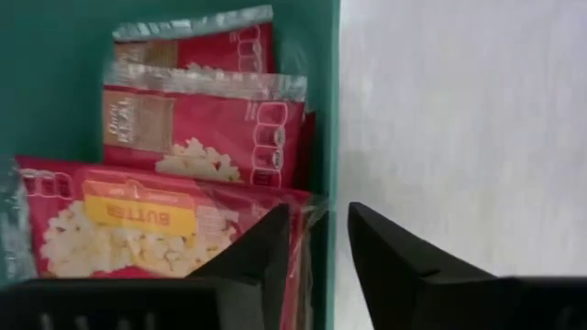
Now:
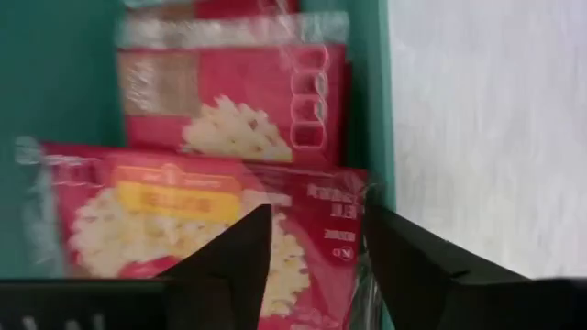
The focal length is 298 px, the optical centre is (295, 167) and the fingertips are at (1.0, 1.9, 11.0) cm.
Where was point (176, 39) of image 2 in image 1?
[157, 84]
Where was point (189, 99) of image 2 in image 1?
[163, 136]
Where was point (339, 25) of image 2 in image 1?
[299, 87]
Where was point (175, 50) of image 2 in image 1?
[155, 93]
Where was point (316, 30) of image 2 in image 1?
[280, 89]
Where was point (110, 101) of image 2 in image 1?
[91, 131]
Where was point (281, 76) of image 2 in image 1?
[245, 125]
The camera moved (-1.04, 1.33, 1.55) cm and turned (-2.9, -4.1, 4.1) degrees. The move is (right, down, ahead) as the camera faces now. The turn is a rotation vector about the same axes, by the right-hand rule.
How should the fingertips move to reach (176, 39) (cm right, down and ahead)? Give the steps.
In image 1: (157, 84)
Lens distortion: small
With the camera's turn undone = (157, 84) rotated by (2.9, 4.1, -4.1) degrees = (174, 80)
Disparity in y = 80 - 39 = 41 px
Pixels from centre = 80 - 167 = -87 px
Depth = (focal length · move down - pixels from centre · move ahead) / disparity = (298 · 1.33 - (-87) · 1.55) / 41 = (396.34 - (-134.85)) / 41 = 531.19 / 41 = 13.0 cm
Right of the camera = (x - centre x) · depth / focal length = (176 - 295) · 13.0 / 298 = -5.2 cm
Down from the camera = (y - centre y) · depth / focal length = (39 - 167) · 13.0 / 298 = -5.6 cm
Offset = (right, down, depth) - fingertips = (-5.2, -5.6, 13.0) - (1.0, 1.9, 11.0) = (-6.2, -7.5, 2.0) cm
Is that point where the fingertips would close? no
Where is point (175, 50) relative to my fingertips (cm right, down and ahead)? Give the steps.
In image 1: (155, 93)
Lens distortion: small
With the camera's turn undone = (155, 93) rotated by (2.9, 4.1, -4.1) degrees = (173, 89)
Disparity in y = 89 - 50 = 39 px
Pixels from centre = 89 - 167 = -78 px
Depth = (focal length · move down - pixels from centre · move ahead) / disparity = (298 · 1.33 - (-78) · 1.55) / 39 = (396.34 - (-120.9)) / 39 = 517.24 / 39 = 13.3 cm
Right of the camera = (x - centre x) · depth / focal length = (175 - 295) · 13.3 / 298 = -5.4 cm
Down from the camera = (y - centre y) · depth / focal length = (50 - 167) · 13.3 / 298 = -5.2 cm
Offset = (right, down, depth) - fingertips = (-5.4, -5.2, 13.3) - (1.0, 1.9, 11.0) = (-6.4, -7.1, 2.3) cm
Is that point where the fingertips would close? no
